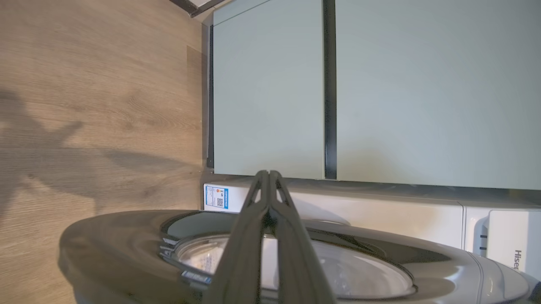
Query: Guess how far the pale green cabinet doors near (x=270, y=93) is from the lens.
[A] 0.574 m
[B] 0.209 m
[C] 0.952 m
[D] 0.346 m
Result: A
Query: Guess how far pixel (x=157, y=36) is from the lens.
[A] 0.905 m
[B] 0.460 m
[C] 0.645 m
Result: C
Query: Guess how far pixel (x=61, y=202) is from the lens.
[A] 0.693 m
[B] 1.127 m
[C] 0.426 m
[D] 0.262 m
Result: C
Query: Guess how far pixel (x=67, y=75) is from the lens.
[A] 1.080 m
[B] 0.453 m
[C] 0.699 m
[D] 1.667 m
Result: B
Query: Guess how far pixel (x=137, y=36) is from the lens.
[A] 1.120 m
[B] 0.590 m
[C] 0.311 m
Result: B
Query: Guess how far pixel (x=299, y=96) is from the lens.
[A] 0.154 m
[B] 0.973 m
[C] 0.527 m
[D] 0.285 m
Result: C
